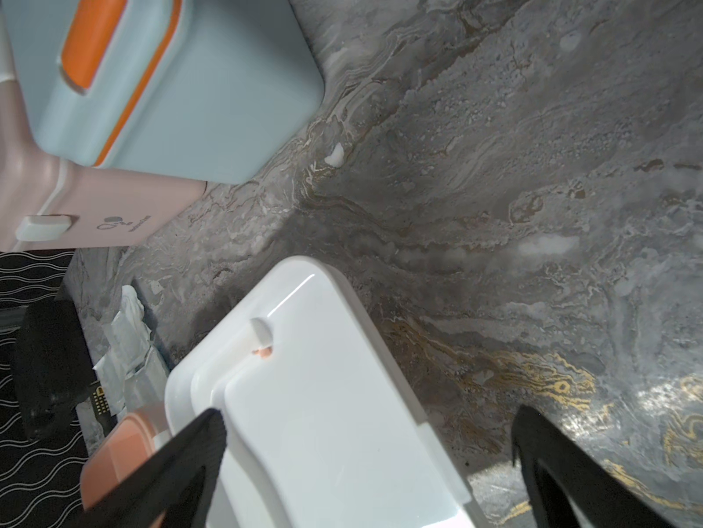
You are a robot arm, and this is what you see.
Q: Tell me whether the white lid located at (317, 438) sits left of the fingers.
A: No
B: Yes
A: B
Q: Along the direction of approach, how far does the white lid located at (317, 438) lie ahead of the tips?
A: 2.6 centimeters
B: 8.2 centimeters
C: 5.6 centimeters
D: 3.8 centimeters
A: C
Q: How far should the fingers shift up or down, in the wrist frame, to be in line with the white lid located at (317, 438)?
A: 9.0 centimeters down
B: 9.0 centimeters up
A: A
